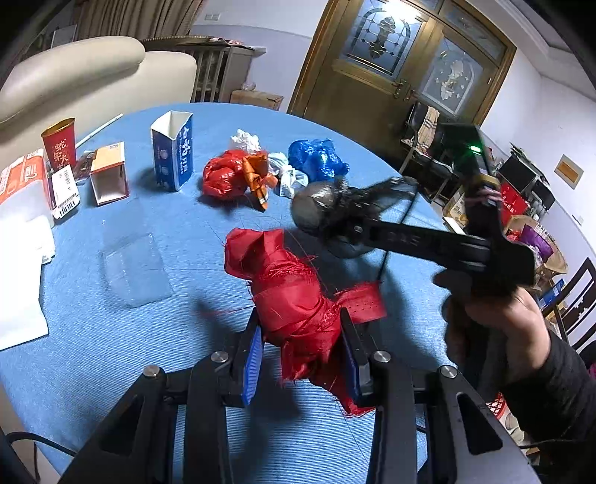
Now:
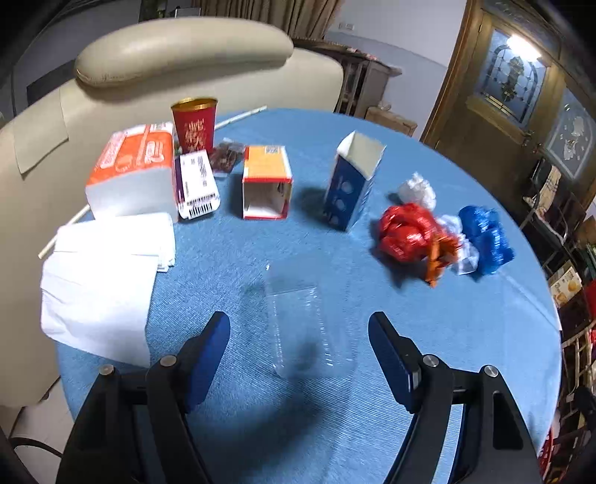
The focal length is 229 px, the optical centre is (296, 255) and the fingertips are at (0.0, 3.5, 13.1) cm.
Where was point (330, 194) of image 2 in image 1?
[156, 165]
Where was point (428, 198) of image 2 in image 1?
[251, 145]
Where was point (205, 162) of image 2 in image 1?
[68, 172]
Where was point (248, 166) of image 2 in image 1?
[95, 163]
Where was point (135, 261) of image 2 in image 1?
[23, 253]
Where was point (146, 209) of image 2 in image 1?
[30, 218]
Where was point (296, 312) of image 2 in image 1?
[138, 256]
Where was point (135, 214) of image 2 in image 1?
[24, 225]
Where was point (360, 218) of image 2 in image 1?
[189, 178]
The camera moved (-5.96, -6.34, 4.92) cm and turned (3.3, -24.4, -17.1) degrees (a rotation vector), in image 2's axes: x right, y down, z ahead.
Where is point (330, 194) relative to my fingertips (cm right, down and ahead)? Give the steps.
Match in image 1: (156, 165)
Lens distortion: too large to triangulate
Depth by eye ~ 22.6 cm
Right of the camera ~ 3.5 cm
Down from the camera ~ -6.2 cm
Offset = (right, down, depth) - fingertips = (3.5, -6.2, 22.6) - (0.0, 3.5, 13.1) = (3.5, -9.7, 9.5) cm
Would the fingertips close on that exact spot? no
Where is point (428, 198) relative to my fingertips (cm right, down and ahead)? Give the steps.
Match in image 1: (251, 145)
Lens distortion: too large to triangulate
Depth by eye ~ 26.2 cm
Right of the camera ~ 17.6 cm
Down from the camera ~ -7.6 cm
Offset = (right, down, depth) - fingertips = (17.6, -7.6, 26.2) - (0.0, 3.5, 13.1) = (17.6, -11.1, 13.1) cm
Would the fingertips close on that exact spot? no
